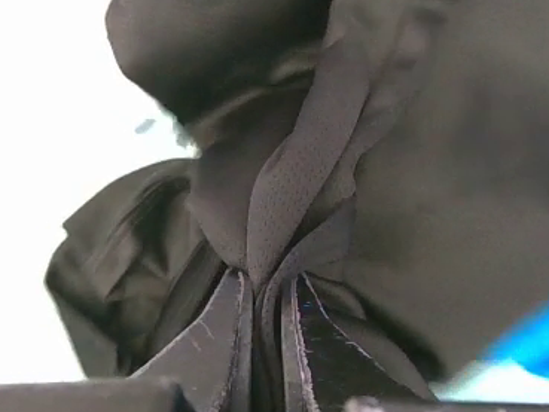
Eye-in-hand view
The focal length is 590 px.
What's the distance from my viewpoint to pixel (216, 64)? In centimeters, please. Format: JSON
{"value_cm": 16.5}
What's the distance from my viewpoint to pixel (149, 189)? In centimeters, please. Format: JSON
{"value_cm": 22.1}
What's the distance from my viewpoint to pixel (539, 8)? In centimeters, please. Format: JSON
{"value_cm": 18.0}
